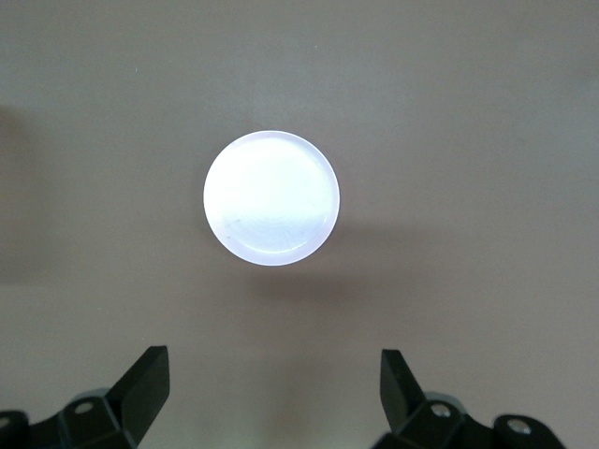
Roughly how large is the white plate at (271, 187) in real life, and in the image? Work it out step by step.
True size ≈ 18.5 cm
Edge pixels: (204, 198), (339, 198)
Size in pixels = 339 - 204 = 135 px
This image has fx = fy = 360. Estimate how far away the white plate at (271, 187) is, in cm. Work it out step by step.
Distance from the camera = focal length · true size / size in pixels = 360 · 18.5 / 135 = 49.3 cm
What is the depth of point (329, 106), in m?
0.486
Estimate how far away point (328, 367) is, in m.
0.558
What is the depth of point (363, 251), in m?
0.523
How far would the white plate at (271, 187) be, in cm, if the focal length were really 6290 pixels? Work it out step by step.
Distance from the camera = focal length · true size / size in pixels = 6290 · 18.5 / 135 = 862.0 cm
